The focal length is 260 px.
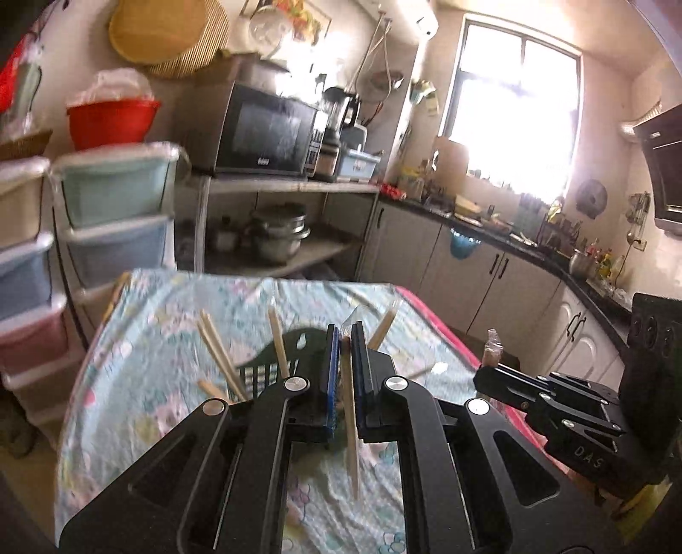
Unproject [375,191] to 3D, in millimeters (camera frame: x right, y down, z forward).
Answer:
(207, -473, 1499)

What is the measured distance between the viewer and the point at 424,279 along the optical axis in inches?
61.94

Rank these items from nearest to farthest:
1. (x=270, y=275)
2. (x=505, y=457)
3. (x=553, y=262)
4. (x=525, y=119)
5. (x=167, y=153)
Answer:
1. (x=505, y=457)
2. (x=167, y=153)
3. (x=270, y=275)
4. (x=553, y=262)
5. (x=525, y=119)

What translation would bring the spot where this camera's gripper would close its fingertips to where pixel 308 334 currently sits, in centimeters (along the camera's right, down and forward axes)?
(-3.4, 3.2, 14.7)

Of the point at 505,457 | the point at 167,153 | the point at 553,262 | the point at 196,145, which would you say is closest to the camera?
the point at 505,457

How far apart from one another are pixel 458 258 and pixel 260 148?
46.65 inches

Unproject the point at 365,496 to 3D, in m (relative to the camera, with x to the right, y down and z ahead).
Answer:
(0.030, 0.275, 0.233)

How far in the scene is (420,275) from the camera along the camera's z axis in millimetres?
1580

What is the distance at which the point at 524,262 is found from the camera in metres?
1.232

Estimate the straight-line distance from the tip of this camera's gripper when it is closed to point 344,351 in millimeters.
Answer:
10

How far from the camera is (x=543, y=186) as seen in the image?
4.918ft

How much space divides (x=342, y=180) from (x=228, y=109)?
0.815 m

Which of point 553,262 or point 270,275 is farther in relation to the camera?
point 553,262

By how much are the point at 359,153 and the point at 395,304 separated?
0.909 meters

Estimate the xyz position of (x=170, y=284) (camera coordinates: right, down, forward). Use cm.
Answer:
(-38.5, 2.8, 50.7)

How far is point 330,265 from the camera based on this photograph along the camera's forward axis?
1.681 m

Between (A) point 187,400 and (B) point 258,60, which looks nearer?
(A) point 187,400

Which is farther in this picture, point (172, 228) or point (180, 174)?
point (172, 228)

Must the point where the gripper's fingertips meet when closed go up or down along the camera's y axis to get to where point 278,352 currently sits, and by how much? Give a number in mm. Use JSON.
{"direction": "down", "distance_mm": 46}

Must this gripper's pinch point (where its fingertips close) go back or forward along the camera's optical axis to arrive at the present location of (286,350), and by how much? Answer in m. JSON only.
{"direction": "forward", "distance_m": 0.135}

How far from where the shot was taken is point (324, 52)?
110.9 cm

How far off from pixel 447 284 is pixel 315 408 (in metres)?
1.577

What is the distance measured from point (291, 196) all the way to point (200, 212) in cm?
92.2

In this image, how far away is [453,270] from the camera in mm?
1465

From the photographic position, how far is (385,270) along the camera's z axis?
1.693 meters

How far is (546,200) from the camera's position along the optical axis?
1.505 meters

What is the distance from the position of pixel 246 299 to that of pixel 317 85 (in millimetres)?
1298
